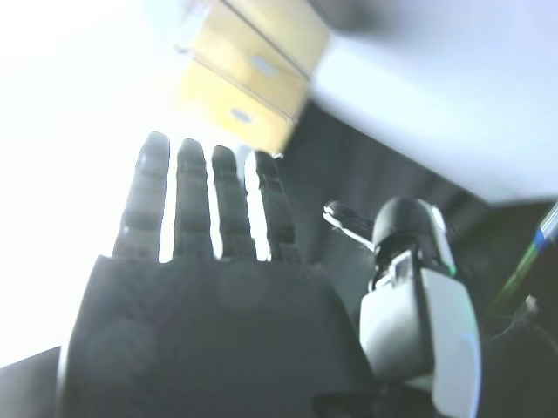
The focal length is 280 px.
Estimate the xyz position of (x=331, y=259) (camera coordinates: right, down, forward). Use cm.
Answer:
(17.9, 11.9, 96.9)

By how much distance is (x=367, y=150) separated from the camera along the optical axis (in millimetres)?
939

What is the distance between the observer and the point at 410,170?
34.81 inches

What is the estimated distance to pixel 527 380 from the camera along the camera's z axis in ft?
2.659

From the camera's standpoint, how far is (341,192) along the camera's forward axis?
0.978 metres

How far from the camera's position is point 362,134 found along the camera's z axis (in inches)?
37.06

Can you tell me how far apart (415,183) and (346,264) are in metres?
0.347

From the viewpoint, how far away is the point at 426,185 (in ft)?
2.837

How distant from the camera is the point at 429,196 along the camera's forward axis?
86.4cm

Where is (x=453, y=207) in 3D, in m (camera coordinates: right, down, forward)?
(0.536, -0.053, 0.843)

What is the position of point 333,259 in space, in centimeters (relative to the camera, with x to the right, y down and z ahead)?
(18.5, 11.9, 96.9)

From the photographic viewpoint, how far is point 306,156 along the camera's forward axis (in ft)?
3.270

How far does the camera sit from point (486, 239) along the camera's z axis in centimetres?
82.1
